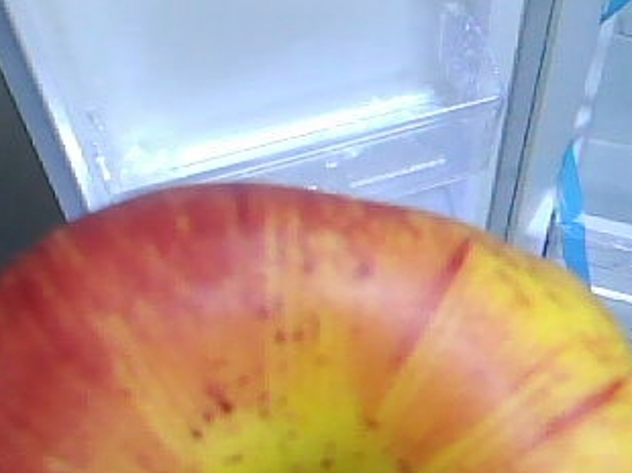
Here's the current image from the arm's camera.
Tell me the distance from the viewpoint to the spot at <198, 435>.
80 mm

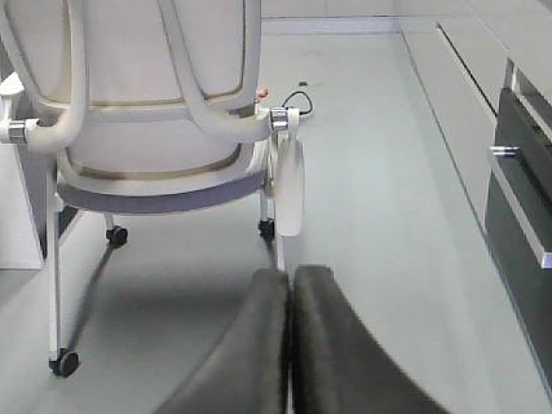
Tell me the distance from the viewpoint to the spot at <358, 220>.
1928 mm

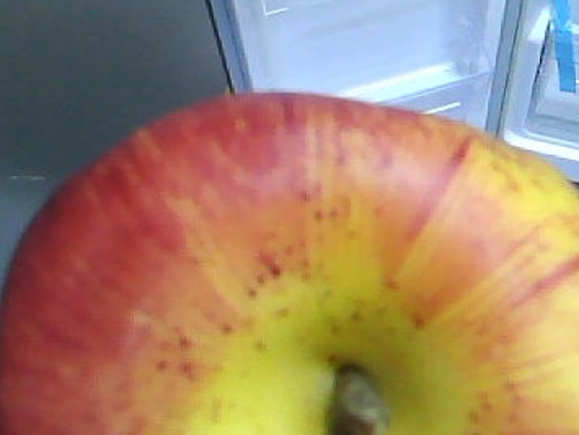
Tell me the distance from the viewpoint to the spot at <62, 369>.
83 mm

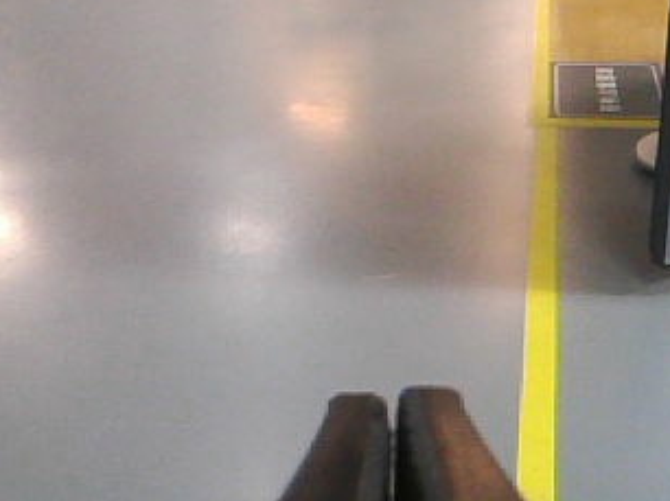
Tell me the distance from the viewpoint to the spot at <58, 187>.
2418 mm

